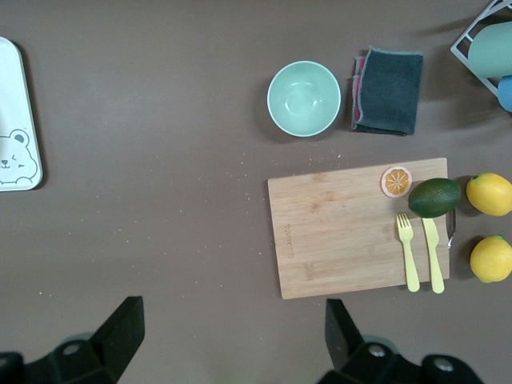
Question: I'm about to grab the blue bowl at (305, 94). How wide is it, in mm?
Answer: To grasp the blue bowl at (305, 94), the gripper must open about 120 mm.

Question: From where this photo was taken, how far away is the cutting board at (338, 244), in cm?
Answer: The range from the camera to the cutting board at (338, 244) is 58.5 cm.

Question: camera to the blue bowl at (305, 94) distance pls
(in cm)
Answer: Looking through the camera, the blue bowl at (305, 94) is about 53.8 cm away.

